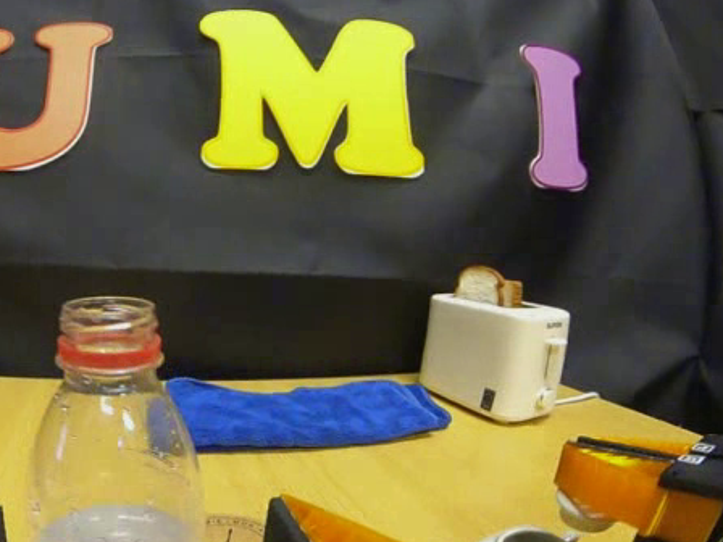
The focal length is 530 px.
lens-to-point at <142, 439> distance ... 120mm
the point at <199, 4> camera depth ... 659mm
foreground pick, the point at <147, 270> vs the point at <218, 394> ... The point at <218, 394>
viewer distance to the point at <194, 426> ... 445mm
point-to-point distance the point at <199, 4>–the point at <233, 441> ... 689mm
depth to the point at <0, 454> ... 332mm
